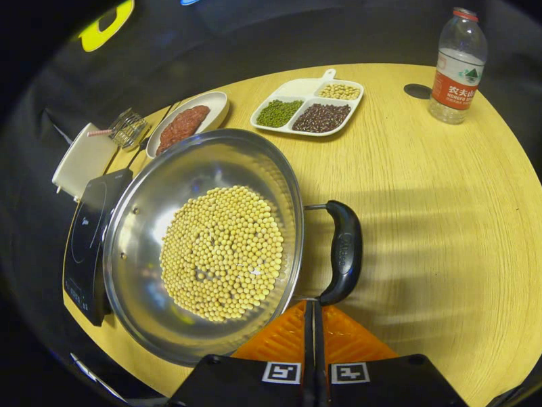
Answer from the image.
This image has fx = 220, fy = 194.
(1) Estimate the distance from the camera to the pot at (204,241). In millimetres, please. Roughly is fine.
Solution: 250 millimetres
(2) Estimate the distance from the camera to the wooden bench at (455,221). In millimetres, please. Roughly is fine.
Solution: 161 millimetres
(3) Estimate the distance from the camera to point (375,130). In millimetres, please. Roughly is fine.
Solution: 256 millimetres
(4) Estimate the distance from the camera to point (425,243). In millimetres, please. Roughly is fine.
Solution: 165 millimetres
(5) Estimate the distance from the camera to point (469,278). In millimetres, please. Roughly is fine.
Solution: 128 millimetres
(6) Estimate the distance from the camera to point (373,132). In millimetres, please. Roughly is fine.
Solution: 256 millimetres
